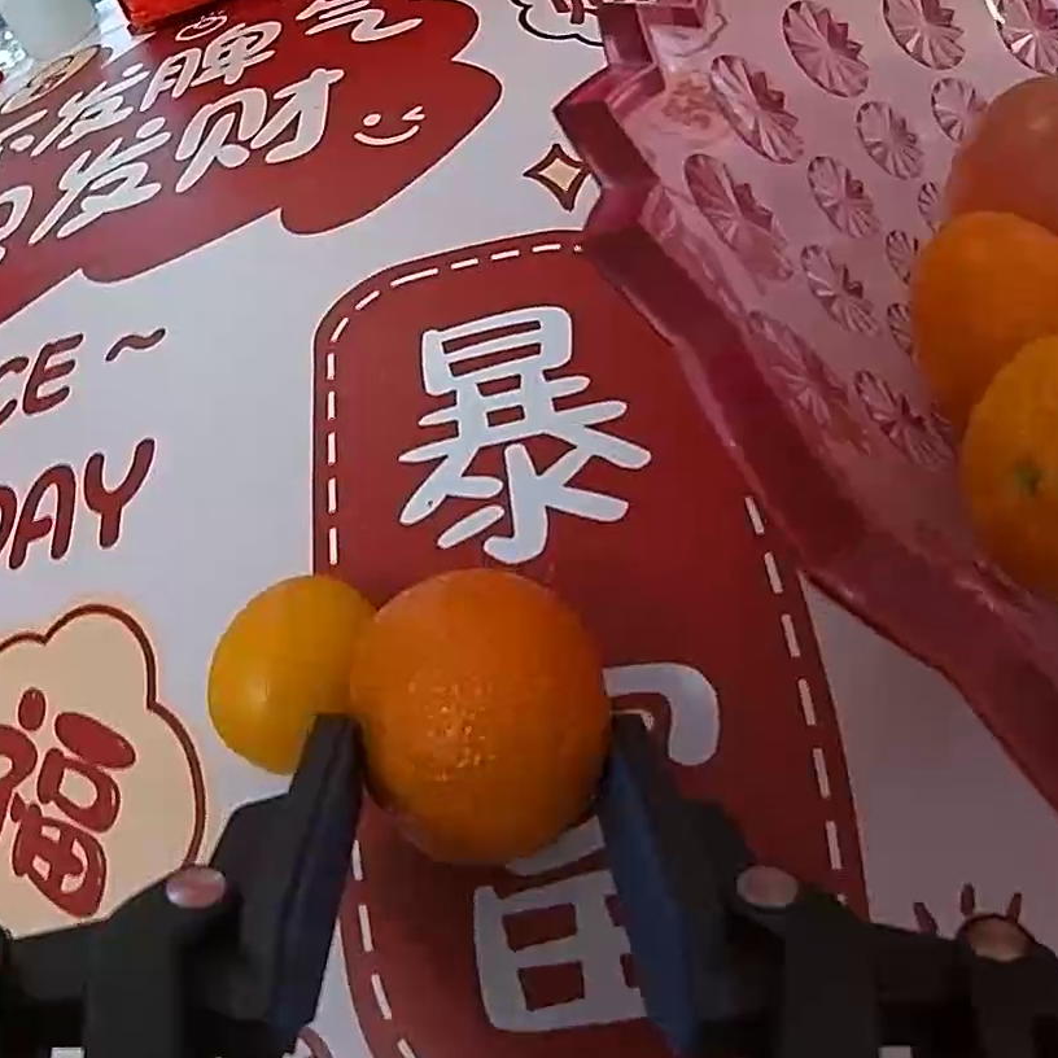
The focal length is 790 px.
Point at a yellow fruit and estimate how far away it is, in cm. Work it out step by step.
Position in the image: (283, 658)
Edge pixels: (233, 749), (344, 583)
Span in pixels = √((344 − 233)² + (749 − 583)²) = 200 px
True span ≈ 3.5 cm
Depth = focal length × true span / span in pixels = 790 × 3.5 / 200 = 13.8 cm
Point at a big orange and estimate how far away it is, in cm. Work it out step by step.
Position in the image: (477, 676)
Edge pixels: (449, 572), (518, 858)
Span in pixels = √((518 − 449)² + (858 − 572)²) = 294 px
True span ≈ 4.3 cm
Depth = focal length × true span / span in pixels = 790 × 4.3 / 294 = 11.6 cm
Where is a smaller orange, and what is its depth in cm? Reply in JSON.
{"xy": [996, 283], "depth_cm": 11.1}
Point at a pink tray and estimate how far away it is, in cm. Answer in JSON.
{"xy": [801, 243], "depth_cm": 14.5}
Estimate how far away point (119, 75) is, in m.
0.360
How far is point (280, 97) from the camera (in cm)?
28.8
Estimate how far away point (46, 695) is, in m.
0.166
